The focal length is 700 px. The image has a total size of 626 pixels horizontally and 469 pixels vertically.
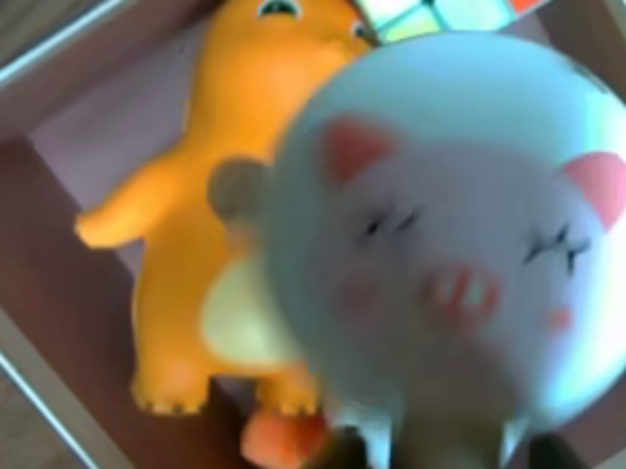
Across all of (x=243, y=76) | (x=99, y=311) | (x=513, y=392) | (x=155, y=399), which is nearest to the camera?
(x=513, y=392)

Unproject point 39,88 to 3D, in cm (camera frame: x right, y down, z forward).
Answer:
(-7.8, -4.3, 22.0)

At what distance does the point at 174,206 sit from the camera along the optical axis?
0.747 ft

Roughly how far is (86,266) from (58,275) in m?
0.018

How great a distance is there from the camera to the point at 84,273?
0.884 feet

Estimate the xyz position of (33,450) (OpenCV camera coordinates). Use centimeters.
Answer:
(-11.3, 8.9, 31.7)

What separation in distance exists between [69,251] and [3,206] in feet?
0.093

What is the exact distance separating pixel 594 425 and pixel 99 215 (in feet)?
0.586

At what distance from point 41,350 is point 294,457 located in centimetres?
9.5

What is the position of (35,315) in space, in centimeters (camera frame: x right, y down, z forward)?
(-8.2, 2.4, 23.0)

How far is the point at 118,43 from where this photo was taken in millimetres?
221

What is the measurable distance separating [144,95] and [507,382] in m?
0.222

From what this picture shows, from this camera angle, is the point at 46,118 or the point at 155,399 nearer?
the point at 155,399

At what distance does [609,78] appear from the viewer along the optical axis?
21.2 centimetres

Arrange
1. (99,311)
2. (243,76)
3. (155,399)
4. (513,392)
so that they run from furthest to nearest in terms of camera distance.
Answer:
(99,311) > (155,399) > (243,76) > (513,392)

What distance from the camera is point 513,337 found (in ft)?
0.268

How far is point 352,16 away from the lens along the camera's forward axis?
214 mm

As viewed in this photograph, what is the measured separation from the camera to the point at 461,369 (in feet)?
0.270

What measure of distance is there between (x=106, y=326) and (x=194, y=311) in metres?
0.055

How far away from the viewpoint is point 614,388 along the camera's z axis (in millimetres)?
239

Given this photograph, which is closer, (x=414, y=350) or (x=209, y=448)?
(x=414, y=350)

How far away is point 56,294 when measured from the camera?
0.813 ft

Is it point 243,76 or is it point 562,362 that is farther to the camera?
point 243,76
